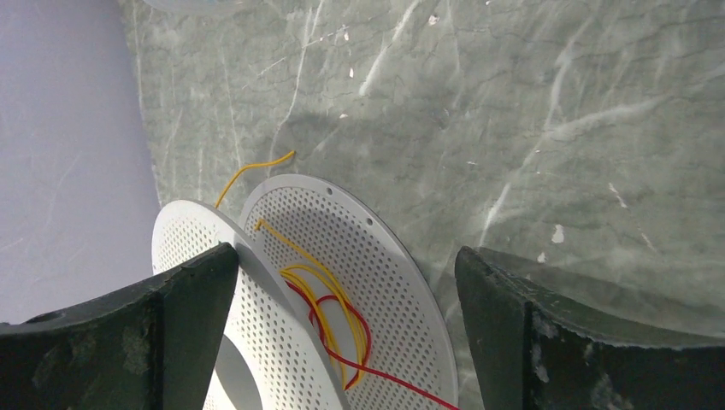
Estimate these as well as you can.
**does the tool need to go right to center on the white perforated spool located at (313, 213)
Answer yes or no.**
No

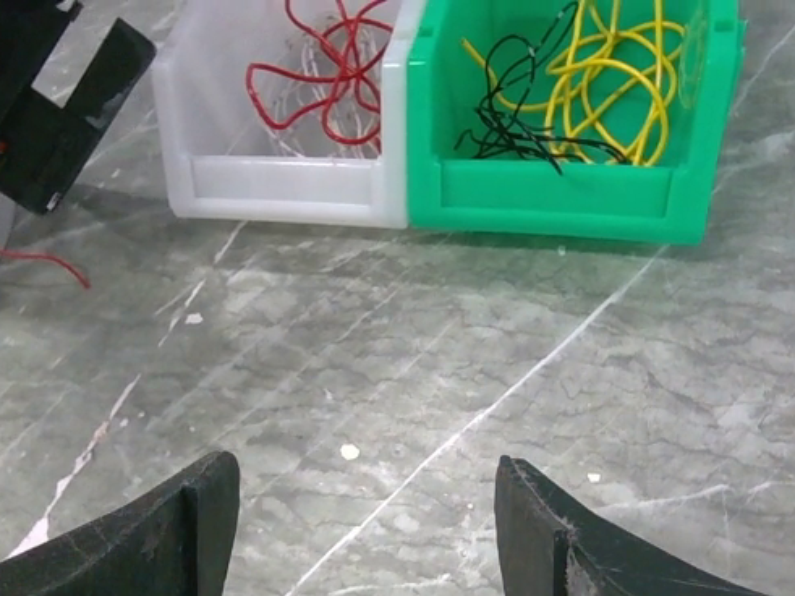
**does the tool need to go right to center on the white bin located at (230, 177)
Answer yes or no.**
No

